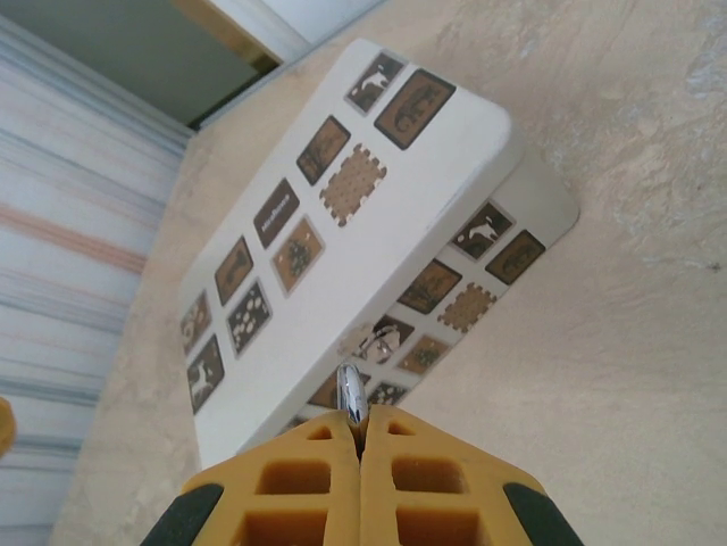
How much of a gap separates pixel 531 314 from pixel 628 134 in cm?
10.8

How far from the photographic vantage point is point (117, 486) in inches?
19.92

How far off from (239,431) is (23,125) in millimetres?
686

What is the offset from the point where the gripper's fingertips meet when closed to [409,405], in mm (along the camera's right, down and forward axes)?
(29, 48, 177)

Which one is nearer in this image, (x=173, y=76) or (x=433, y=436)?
(x=433, y=436)

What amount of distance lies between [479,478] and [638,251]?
190 mm

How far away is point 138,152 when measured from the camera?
30.80 inches

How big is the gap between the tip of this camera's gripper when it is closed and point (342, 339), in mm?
119

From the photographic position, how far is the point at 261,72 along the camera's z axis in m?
0.752

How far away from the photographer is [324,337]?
0.216 m

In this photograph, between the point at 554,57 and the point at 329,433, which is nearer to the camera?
the point at 329,433

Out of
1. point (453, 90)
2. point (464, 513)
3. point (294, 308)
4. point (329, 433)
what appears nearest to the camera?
point (464, 513)

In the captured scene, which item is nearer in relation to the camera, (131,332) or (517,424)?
(517,424)

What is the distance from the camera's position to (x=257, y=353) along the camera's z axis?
25.2cm

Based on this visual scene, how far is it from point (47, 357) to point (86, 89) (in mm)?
429

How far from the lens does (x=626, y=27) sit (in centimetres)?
25.9

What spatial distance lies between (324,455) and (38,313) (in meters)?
0.757

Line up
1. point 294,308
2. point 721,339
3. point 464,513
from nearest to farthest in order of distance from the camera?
point 464,513 → point 721,339 → point 294,308

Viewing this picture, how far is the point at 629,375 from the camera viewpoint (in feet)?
0.644

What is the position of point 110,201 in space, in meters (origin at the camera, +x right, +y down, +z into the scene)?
(-0.420, -0.115, 0.747)

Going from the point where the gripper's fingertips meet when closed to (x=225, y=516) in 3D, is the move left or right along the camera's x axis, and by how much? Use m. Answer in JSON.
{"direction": "left", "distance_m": 0.018}

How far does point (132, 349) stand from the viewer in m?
0.625

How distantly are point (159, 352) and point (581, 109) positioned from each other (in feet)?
1.706

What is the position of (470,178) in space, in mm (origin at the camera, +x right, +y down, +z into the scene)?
(46, -39, 187)

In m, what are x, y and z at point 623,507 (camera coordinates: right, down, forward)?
(0.107, 0.097, 0.181)

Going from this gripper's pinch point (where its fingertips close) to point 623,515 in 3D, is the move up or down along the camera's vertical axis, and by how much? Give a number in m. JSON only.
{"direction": "down", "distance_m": 0.066}

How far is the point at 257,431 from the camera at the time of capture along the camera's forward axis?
23.0 cm
